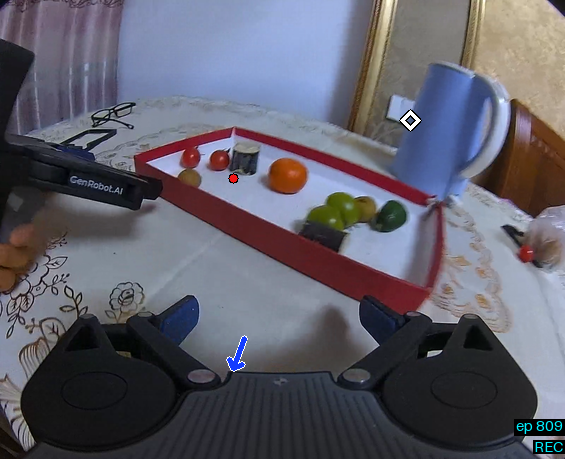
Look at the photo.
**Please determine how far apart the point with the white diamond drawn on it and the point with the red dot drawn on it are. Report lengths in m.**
roughly 0.329 m

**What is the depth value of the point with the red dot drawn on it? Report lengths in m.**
roughly 0.308 m

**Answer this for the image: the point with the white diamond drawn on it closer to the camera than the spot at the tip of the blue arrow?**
no

